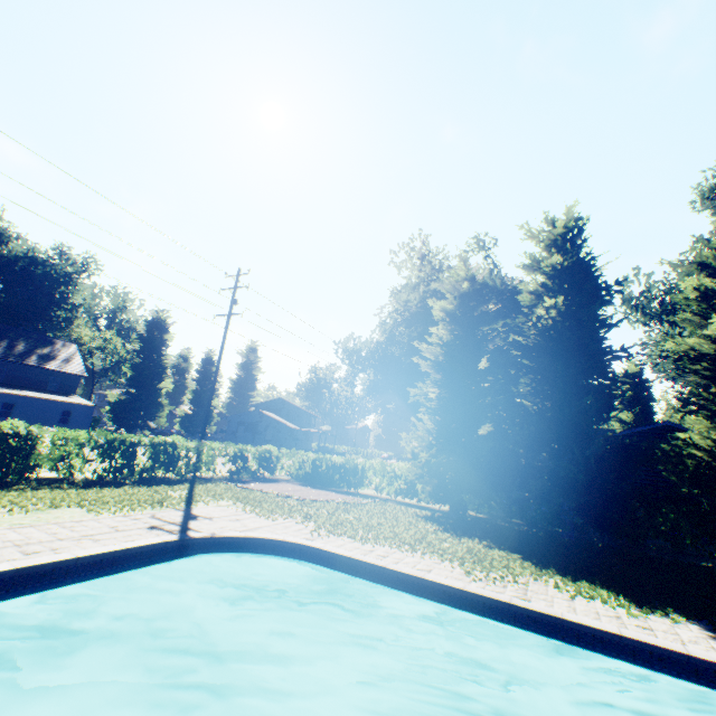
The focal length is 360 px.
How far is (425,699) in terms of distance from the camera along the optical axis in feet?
22.3

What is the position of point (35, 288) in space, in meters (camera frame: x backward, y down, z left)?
(-51.97, -10.15, 46.85)

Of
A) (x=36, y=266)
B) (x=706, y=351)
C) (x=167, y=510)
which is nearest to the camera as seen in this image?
(x=167, y=510)

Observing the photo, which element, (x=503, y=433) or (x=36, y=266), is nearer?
(x=503, y=433)

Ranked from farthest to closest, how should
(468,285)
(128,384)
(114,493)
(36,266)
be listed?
1. (36,266)
2. (128,384)
3. (468,285)
4. (114,493)

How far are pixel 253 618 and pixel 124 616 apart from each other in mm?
2778

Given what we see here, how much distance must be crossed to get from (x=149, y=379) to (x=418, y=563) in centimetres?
4209

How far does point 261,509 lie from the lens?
38.8 ft

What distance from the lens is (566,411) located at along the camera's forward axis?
13.3m

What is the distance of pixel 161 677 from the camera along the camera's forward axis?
7461 mm

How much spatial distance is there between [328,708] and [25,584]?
6.19 metres

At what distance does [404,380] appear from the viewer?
31203 millimetres

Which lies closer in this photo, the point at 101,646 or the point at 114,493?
the point at 101,646

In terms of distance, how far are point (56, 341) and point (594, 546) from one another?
5841cm

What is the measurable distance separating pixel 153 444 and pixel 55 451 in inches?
142

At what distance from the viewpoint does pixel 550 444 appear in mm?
14250

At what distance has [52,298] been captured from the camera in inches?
1961

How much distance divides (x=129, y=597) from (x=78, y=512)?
3383 mm

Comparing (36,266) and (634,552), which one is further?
(36,266)

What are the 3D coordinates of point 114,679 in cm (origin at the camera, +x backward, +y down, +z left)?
(-672, 604, 457)

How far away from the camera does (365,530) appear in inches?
414

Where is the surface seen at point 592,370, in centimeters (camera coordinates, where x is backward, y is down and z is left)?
(-1393, 50, -912)

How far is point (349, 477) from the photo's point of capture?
65.4 ft
